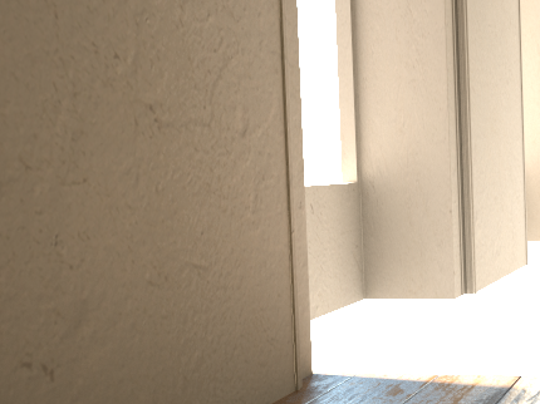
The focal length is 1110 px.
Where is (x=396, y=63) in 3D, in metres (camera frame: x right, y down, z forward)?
(1.20, -1.32, 10.60)

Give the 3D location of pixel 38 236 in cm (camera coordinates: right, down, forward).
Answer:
(-83, 13, 417)

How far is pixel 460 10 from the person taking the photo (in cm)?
1075

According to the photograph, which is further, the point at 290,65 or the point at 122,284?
the point at 290,65

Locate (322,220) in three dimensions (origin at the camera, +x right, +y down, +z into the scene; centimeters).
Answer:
(46, 16, 978)

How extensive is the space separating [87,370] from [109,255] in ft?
1.57

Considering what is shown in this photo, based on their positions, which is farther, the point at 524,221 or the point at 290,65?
the point at 524,221

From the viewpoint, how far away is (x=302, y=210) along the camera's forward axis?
22.4 feet

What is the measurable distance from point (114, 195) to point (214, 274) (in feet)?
3.20

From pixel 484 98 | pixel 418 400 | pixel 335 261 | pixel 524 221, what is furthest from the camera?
pixel 524 221

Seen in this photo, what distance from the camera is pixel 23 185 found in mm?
4097

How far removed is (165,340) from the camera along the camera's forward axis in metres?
5.01

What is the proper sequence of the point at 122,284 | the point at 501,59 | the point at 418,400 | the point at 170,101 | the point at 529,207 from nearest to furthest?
the point at 122,284 < the point at 170,101 < the point at 418,400 < the point at 501,59 < the point at 529,207

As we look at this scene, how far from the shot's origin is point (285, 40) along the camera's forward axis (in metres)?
6.39

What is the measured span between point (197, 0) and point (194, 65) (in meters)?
0.32

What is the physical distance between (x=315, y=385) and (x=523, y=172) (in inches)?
306

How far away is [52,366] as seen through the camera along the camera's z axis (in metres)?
4.21

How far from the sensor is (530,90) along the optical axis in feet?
58.6

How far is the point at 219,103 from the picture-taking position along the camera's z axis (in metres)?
5.60

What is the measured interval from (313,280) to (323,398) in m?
3.42

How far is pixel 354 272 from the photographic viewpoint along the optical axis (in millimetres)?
10565

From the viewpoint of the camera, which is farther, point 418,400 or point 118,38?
point 418,400

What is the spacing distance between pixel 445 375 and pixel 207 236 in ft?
6.50
